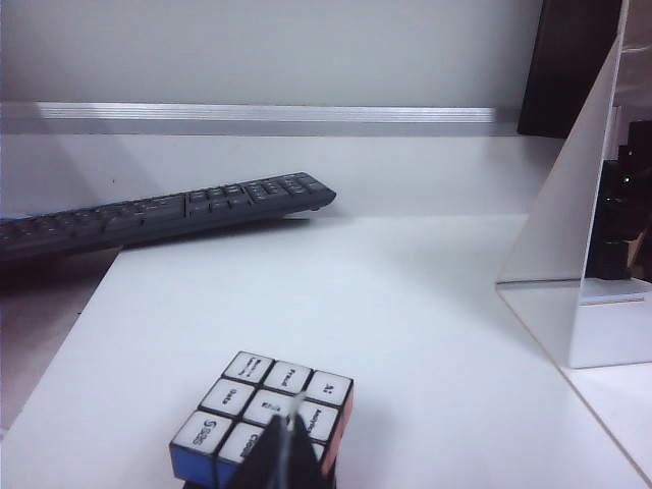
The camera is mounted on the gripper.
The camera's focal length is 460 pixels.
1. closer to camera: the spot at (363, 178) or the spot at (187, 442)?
the spot at (187, 442)
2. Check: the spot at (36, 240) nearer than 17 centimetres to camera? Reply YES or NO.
NO
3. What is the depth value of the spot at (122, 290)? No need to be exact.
37 centimetres
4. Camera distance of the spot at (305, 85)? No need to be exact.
59 centimetres
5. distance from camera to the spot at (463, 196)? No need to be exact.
64 centimetres
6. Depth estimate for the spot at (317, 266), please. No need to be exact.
42 centimetres
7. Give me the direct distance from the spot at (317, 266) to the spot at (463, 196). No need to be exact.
31 centimetres
